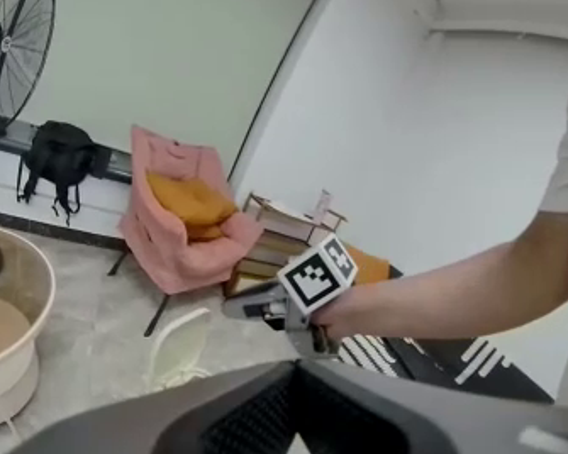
Give an estimate of the distance between the point at (117, 349) and the raised lid at (185, 344).
a: 491.2 cm b: 66.7 cm c: 252.4 cm d: 129.7 cm

b

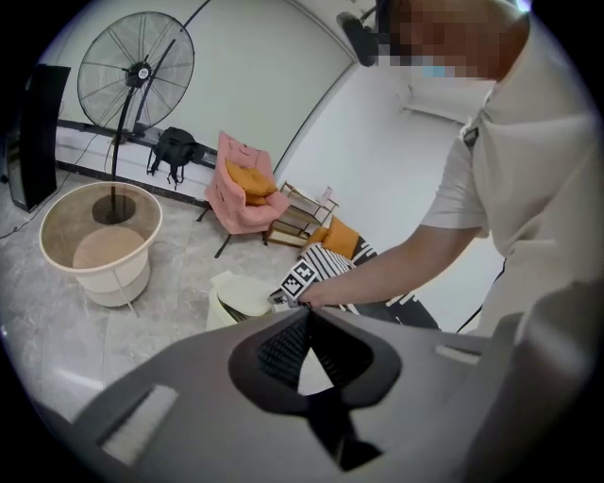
Give an estimate of the distance between the point at (256, 264) and the bin at (236, 300).
a: 134.9 cm b: 81.0 cm

b

